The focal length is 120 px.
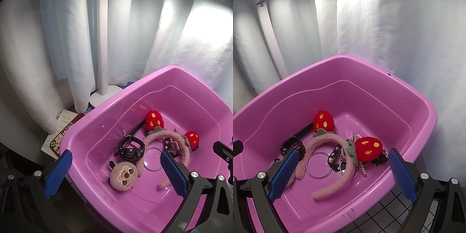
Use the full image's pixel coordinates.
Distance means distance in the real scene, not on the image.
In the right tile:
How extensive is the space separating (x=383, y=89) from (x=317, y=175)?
25.5 centimetres

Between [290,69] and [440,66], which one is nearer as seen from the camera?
[440,66]

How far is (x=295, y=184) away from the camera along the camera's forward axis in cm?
25.4

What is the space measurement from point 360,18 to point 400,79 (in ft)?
0.429

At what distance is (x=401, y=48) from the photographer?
0.164m

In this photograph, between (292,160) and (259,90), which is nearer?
(292,160)

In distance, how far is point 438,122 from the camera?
0.187 meters

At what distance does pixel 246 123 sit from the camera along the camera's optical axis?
0.615 ft

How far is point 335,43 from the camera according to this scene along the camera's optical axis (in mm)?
282

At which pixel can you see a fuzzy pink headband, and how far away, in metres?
[344, 175], 0.225 metres

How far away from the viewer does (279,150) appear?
0.947ft

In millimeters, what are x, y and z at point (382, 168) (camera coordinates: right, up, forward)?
(82, -126, 268)

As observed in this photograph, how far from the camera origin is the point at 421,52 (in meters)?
0.162

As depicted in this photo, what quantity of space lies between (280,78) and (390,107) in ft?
1.240

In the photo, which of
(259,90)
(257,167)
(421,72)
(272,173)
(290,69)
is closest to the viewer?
(272,173)

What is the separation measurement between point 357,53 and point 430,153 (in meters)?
0.259

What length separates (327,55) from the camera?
0.311m

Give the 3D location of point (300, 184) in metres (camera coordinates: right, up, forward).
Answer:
(-0.124, -0.174, 0.255)

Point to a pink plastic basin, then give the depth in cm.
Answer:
(417,108), 17.6 cm
